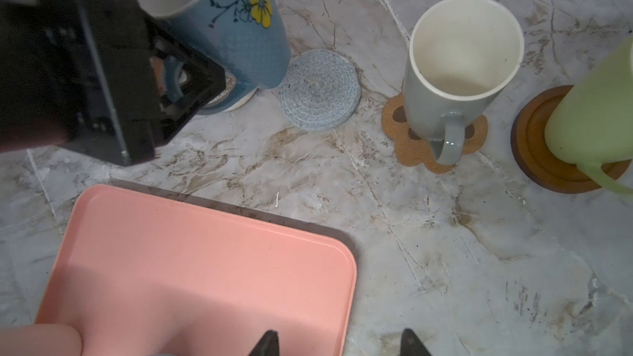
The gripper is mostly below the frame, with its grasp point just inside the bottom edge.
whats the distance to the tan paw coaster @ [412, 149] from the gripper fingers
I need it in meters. Approx. 0.230 m
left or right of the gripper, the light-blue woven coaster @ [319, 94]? Left
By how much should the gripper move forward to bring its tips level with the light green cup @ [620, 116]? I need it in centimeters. Approx. 11.8 cm
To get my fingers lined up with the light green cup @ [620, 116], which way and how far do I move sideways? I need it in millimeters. Right by 204 mm
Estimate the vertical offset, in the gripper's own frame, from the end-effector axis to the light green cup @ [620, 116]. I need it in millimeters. Up by 63 mm
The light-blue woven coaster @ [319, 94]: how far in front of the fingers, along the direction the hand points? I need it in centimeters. Approx. 26.9 cm
